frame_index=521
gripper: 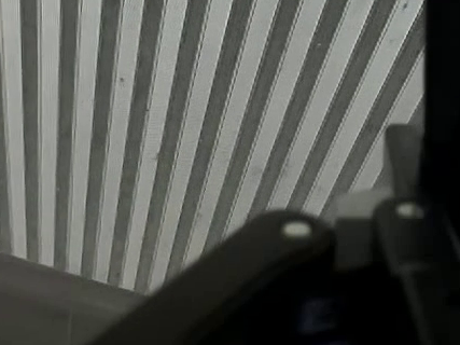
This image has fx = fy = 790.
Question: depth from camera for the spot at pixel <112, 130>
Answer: About 1.68 m.

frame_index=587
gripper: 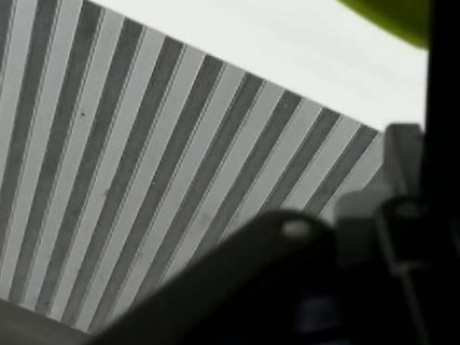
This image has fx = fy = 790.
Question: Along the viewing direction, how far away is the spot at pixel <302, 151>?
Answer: About 1.49 m.

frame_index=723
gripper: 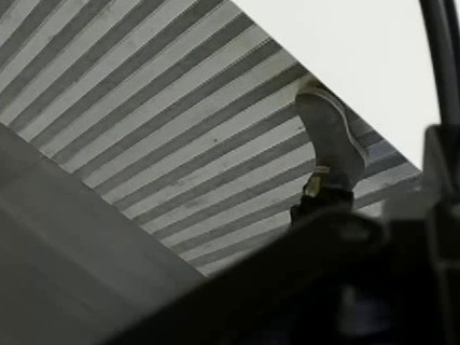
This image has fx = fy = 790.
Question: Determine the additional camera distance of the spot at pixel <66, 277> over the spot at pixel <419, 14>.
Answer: About 2.72 m.

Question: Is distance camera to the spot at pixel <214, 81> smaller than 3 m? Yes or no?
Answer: Yes.

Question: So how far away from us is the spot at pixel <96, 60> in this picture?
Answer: About 1.90 m.

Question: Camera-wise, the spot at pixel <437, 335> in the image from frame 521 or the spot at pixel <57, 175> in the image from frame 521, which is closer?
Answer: The spot at pixel <437, 335> in the image from frame 521.

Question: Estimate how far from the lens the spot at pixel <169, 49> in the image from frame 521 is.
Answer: About 1.44 m.

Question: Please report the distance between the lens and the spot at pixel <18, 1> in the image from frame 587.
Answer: About 1.37 m.

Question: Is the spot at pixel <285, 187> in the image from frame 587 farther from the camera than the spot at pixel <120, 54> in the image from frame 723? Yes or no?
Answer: No.

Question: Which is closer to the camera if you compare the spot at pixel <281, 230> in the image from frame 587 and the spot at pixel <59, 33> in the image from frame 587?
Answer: The spot at pixel <281, 230> in the image from frame 587.

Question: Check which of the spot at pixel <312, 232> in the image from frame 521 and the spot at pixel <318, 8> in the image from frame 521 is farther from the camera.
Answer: The spot at pixel <318, 8> in the image from frame 521.

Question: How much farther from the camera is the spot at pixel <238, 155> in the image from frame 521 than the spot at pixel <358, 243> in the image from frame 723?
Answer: 1.55 m.

